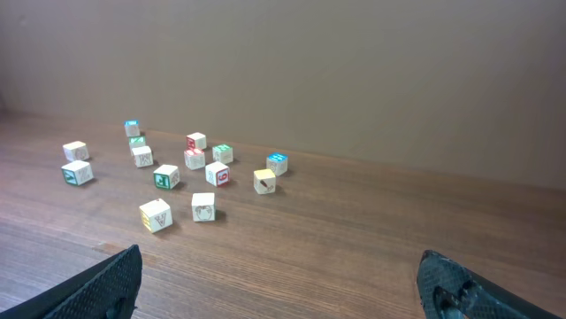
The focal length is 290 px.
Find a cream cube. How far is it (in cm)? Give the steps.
Position in the image: (156, 209)
Opposite edges: (142, 221), (170, 209)
Apparent size = sqrt((170 - 142)**2 + (221 - 209)**2) = 30 px
Real size ~ 4.0 cm
Depth = focal length * real size / apparent size = 290 * 4.0 / 30 = 38.7 cm
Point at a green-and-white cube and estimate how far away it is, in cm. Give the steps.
Position in the image: (77, 169)
Opposite edges: (73, 161), (81, 184)
Apparent size = sqrt((81 - 73)**2 + (184 - 161)**2) = 24 px
Real size ~ 4.1 cm
Depth = focal length * real size / apparent size = 290 * 4.1 / 24 = 49.5 cm
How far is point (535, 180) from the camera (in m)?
0.547
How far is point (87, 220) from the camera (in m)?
0.402
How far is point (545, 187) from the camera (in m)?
0.548
